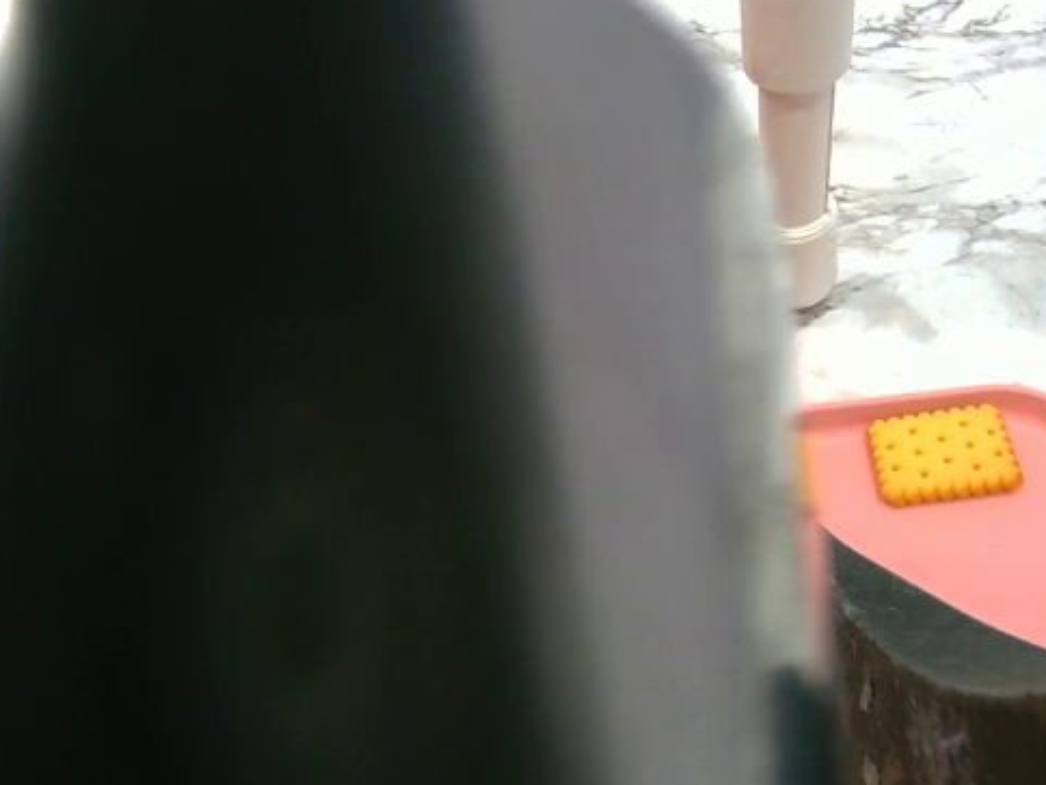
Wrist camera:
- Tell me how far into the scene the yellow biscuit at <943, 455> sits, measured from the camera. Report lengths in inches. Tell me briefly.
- The depth of the yellow biscuit at <943, 455> is 11.6 in.
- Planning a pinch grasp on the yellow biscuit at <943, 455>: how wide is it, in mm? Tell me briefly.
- The real-world width of the yellow biscuit at <943, 455> is close to 32 mm.
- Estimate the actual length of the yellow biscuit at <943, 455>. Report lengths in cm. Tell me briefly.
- In real life, the yellow biscuit at <943, 455> is about 4.6 cm long.
